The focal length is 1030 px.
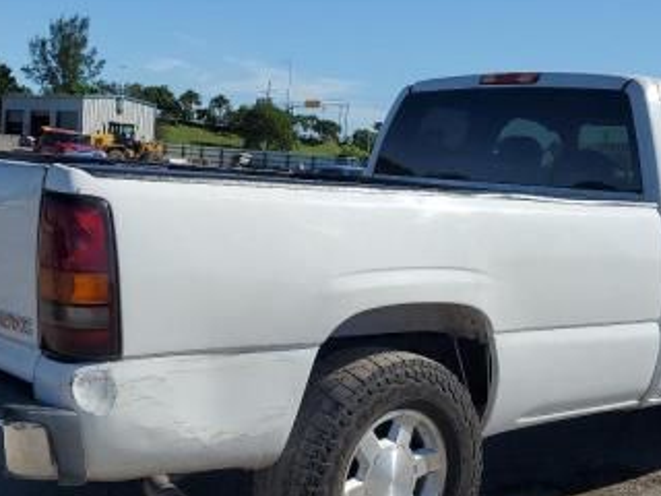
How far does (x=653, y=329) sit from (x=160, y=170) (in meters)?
2.27

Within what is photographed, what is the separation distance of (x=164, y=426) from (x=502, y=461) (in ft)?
9.28

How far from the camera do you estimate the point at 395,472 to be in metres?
3.50

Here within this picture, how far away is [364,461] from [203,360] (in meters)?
0.77

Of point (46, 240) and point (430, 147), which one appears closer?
point (46, 240)

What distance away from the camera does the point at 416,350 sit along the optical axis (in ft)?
12.6

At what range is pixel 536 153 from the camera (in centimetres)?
493

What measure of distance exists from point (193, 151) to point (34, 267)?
189ft

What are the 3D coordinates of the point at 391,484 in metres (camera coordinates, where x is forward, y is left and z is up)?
(3.50, -0.21, -0.81)

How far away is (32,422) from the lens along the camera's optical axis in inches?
110

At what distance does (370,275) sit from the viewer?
330 cm

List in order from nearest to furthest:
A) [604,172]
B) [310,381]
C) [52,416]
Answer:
[52,416] → [310,381] → [604,172]

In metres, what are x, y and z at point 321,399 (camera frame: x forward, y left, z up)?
(3.26, 0.03, -0.48)

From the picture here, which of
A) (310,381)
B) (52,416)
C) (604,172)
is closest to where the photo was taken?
(52,416)

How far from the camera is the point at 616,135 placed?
466cm

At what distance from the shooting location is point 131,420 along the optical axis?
2855 mm

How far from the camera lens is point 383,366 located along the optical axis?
3375 millimetres

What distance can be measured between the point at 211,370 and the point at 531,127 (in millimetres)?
2555

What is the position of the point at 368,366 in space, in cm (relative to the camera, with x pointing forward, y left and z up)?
(336, -13, -39)

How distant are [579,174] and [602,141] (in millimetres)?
180

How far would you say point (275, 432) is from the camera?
3140mm

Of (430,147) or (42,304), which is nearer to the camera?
(42,304)
